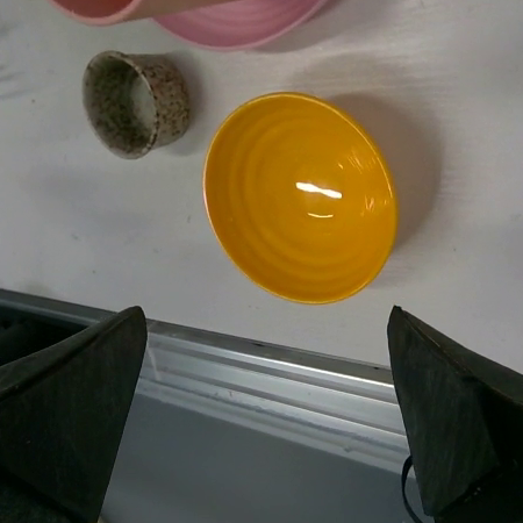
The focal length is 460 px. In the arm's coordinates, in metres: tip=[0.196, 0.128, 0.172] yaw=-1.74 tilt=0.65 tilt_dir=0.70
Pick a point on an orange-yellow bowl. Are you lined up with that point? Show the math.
Orange-yellow bowl: pixel (301, 205)
Going straight down, the gripper lands at: (388, 206)
Error right in the image ≈ -0.068 m
Error up in the image ≈ -0.022 m
Image right, in the arm's axes = (cos(yaw), sin(yaw)) = (cos(-1.74), sin(-1.74)) = (-0.168, -0.986)
Image up, in the arm's axes = (-sin(yaw), cos(yaw)) = (0.986, -0.168)
Move = error right × image right + error up × image up = -0.068 × (-0.168, -0.986) + (-0.022) × (0.986, -0.168) = (-0.010, 0.071) m
New position = tip + move = (0.196, 0.128) + (-0.010, 0.071) = (0.186, 0.199) m
Length of the move = √((-0.010)² + 0.071²) = 0.072 m
Lined up (within 0.02 m)? 0.072 ≥ 0.02, so no
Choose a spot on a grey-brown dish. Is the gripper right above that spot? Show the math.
Grey-brown dish: pixel (136, 95)
Going straight down, the gripper lands at: (388, 206)
Error right in the image ≈ -0.213 m
Error up in the image ≈ 0.040 m
Image right, in the arm's axes = (cos(yaw), sin(yaw)) = (cos(-1.74), sin(-1.74)) = (-0.168, -0.986)
Image up, in the arm's axes = (-sin(yaw), cos(yaw)) = (0.986, -0.168)
Move = error right × image right + error up × image up = -0.213 × (-0.168, -0.986) + 0.040 × (0.986, -0.168) = (0.075, 0.203) m
New position = tip + move = (0.196, 0.128) + (0.075, 0.203) = (0.271, 0.331) m
Length of the move = √(0.075² + 0.203²) = 0.216 m
Lined up (within 0.02 m)? 0.216 ≥ 0.02, so no
